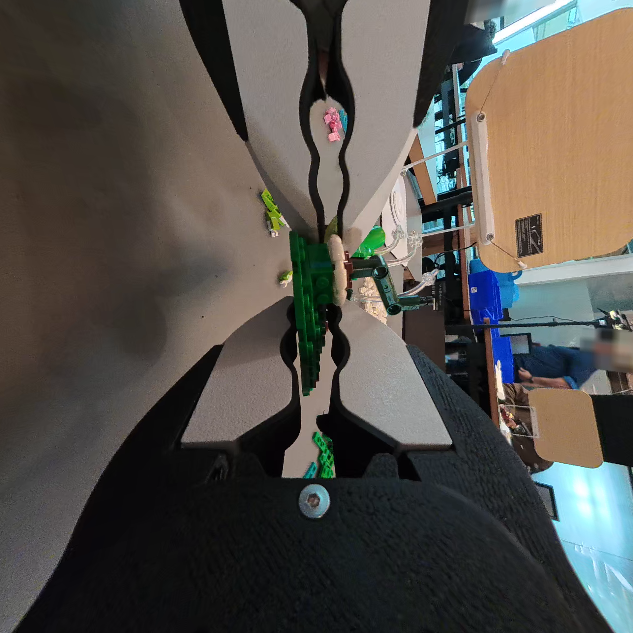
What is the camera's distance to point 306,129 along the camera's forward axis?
101mm

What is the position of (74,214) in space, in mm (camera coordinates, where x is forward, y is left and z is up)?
(124, 113, 48)

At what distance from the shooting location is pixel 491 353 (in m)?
1.509

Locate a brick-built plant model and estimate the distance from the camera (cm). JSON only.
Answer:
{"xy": [322, 274], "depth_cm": 10.7}

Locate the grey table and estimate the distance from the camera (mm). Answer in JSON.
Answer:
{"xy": [137, 205], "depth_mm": 146}

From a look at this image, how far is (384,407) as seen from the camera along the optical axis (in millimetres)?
72

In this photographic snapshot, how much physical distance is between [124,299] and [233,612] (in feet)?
0.469

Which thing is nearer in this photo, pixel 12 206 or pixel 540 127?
pixel 12 206

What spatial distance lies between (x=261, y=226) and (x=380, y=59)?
0.516 feet

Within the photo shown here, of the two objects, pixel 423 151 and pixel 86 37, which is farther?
pixel 423 151

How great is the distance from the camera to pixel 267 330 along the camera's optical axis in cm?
10.2

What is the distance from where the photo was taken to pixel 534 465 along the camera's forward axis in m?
1.754

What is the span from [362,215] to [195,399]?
0.298 feet

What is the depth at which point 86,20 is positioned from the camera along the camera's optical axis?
0.435 feet

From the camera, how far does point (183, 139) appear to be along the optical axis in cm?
17.2

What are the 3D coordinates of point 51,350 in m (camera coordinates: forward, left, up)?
(0.114, 0.114, -0.014)

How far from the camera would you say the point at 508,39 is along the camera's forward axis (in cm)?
402.1

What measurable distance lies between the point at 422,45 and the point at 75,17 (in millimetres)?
168

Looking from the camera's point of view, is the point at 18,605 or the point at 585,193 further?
the point at 585,193
